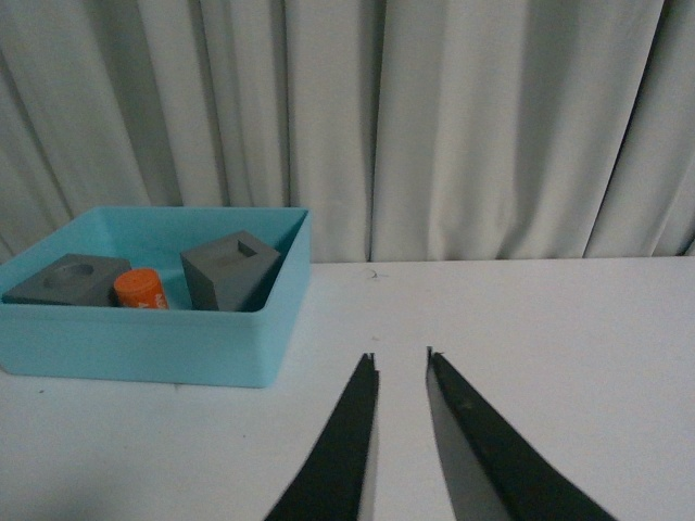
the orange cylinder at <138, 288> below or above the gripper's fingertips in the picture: above
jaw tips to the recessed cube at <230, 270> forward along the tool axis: 33.9 centimetres
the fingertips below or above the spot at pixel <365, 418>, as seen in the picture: above
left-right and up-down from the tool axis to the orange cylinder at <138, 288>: 23.3 centimetres left / 18.2 centimetres down
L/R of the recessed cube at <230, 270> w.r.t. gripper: left
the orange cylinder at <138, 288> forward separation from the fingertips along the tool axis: 31.0 centimetres
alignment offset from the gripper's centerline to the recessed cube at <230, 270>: 14.0 centimetres left / 17.7 centimetres down
